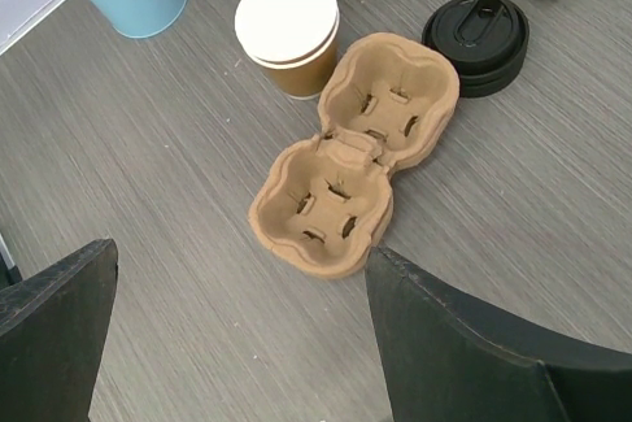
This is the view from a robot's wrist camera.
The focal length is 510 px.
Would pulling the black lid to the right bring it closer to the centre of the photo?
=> No
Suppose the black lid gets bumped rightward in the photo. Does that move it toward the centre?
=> No
